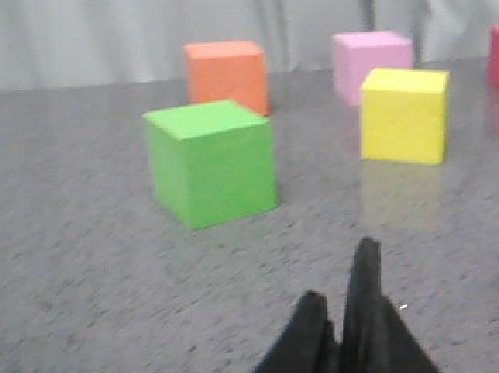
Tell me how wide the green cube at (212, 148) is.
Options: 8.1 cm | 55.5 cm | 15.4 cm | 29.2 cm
8.1 cm
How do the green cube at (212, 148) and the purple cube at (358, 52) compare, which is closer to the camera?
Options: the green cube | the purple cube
the green cube
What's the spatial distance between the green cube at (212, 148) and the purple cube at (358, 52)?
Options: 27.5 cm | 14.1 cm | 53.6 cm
27.5 cm
